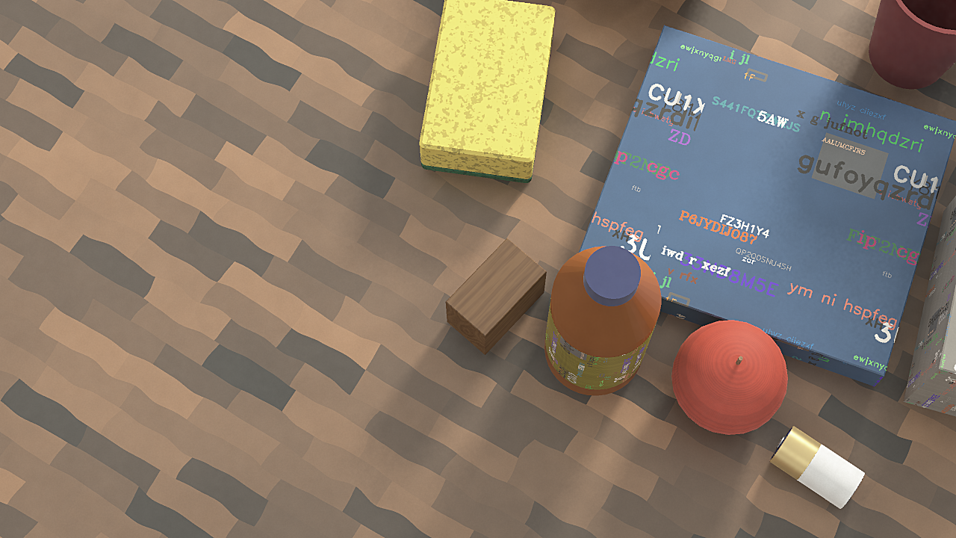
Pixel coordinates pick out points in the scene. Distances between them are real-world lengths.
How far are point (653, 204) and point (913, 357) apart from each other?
186 mm

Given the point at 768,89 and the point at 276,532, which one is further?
the point at 768,89

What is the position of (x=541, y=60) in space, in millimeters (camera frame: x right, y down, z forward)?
(41, -134, 963)

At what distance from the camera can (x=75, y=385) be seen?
93.1 centimetres

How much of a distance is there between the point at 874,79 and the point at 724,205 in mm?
150

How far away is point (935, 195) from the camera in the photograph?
3.097 feet

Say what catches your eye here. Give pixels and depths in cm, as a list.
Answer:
- bottle (600, 319): 82.1 cm
- box (774, 200): 94.3 cm

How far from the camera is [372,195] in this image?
97.3 cm

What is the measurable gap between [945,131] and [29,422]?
60.2 cm

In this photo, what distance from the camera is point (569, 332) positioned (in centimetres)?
83.6

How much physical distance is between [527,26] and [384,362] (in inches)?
9.27

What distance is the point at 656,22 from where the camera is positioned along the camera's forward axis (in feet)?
3.326

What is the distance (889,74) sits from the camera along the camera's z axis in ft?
3.239

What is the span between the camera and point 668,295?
0.923m

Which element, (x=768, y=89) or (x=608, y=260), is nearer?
(x=608, y=260)

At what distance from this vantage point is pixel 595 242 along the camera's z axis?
934 mm

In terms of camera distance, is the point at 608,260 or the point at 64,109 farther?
the point at 64,109

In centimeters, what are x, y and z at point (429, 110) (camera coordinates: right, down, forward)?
(-3.1, -10.0, 95.1)
